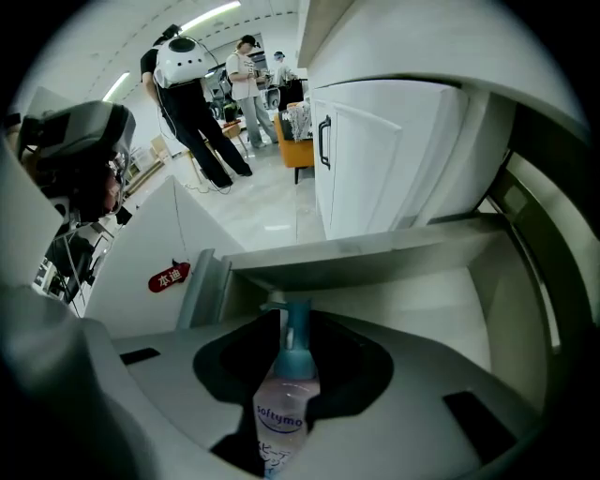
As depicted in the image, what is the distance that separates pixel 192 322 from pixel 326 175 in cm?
43.3

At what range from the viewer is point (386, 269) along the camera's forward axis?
3.73 inches

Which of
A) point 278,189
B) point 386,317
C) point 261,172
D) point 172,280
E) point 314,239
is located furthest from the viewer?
point 261,172

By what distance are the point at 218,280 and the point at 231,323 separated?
0.04m

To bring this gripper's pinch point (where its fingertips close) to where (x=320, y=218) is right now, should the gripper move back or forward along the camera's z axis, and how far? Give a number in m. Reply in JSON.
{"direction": "forward", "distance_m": 0.761}

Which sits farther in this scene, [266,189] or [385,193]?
[266,189]

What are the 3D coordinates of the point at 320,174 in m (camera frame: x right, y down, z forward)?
(0.090, -0.270, 0.530)

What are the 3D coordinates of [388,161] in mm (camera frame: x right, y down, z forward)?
(73, -65, 93)

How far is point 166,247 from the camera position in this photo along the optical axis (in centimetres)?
6.8

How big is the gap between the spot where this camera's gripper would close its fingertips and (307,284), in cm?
2.7

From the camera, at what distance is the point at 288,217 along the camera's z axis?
3.016 ft

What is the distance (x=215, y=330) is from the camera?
0.07 meters

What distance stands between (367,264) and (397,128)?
9.7cm

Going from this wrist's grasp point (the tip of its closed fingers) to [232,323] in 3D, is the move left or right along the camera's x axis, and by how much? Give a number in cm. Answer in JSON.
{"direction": "left", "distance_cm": 3.3}

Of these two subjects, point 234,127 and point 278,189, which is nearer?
point 278,189

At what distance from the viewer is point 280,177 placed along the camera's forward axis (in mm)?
1251

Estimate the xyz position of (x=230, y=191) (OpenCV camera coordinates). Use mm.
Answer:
(-646, -488, 1243)

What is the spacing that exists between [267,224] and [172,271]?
864mm

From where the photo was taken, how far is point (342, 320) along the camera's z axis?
0.281 feet

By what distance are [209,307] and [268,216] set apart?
36.03 inches

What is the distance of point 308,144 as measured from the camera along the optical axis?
33.64 inches

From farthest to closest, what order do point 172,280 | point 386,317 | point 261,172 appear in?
point 261,172, point 386,317, point 172,280

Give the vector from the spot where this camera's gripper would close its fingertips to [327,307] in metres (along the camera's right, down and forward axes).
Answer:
(0.034, 0.006, 0.015)

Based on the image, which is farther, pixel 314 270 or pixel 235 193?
pixel 235 193

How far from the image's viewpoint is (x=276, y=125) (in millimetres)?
789

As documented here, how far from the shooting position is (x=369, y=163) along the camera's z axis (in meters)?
0.13

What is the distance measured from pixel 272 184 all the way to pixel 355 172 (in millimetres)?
1158
